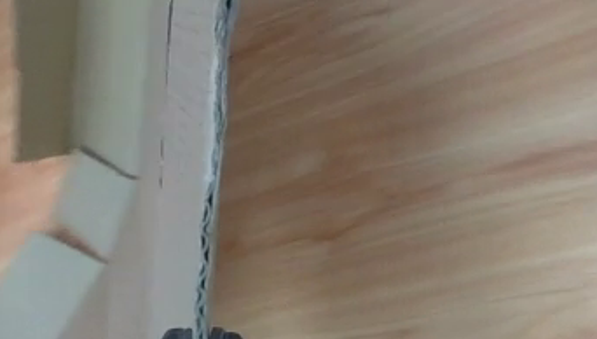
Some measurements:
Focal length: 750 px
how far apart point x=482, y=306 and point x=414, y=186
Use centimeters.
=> 7.3
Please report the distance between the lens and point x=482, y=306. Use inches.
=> 15.4
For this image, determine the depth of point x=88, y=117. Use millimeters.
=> 495
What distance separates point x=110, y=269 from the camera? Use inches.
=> 18.8
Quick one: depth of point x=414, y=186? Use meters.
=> 0.415
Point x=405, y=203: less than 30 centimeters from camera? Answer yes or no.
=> No
